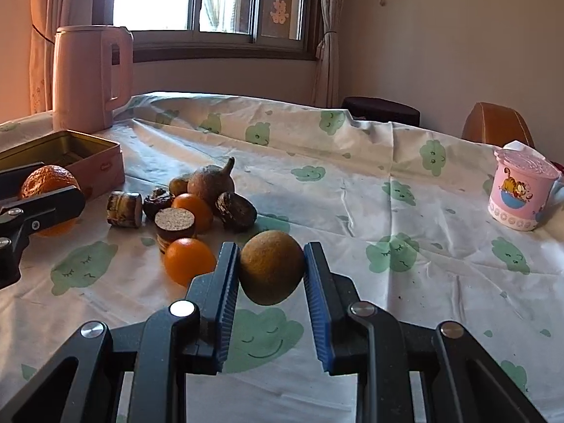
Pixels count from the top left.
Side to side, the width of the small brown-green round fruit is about 3 centimeters.
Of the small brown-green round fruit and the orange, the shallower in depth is the small brown-green round fruit.
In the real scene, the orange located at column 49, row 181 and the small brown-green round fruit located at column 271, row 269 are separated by 14 centimeters, point to point.
